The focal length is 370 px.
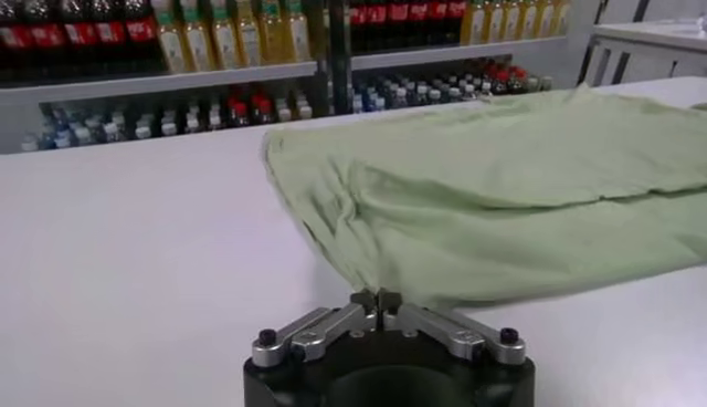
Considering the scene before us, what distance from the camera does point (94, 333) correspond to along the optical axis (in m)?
0.221

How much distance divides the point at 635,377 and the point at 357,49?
1.166m

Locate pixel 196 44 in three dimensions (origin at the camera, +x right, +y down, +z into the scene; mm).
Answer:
(-448, -467, 1030)

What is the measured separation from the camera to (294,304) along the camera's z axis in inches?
9.32

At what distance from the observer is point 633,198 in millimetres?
327

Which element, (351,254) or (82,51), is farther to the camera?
(82,51)

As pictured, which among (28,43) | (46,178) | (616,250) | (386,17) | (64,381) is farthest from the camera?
(386,17)

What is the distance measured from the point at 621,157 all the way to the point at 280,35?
3.238 ft

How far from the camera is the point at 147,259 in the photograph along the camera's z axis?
0.277 meters

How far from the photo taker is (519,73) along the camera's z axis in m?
1.418

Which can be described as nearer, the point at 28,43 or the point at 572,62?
the point at 28,43

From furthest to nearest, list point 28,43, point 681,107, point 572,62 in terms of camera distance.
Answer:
point 572,62
point 28,43
point 681,107

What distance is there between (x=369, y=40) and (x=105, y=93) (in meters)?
0.797

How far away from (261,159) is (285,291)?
0.206 meters

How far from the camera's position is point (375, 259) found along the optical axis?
263 millimetres

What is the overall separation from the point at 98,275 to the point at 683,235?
44.2 centimetres

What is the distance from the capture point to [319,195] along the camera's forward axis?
1.109 ft

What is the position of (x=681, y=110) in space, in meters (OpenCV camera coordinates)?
(0.450, -0.136, 0.497)

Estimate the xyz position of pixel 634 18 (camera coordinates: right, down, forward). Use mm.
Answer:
(1674, -1136, 2152)

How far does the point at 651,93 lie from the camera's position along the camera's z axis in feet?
1.922

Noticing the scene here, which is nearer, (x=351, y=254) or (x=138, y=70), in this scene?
(x=351, y=254)

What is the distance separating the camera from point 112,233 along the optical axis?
0.998 feet

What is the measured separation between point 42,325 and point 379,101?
3.886 feet
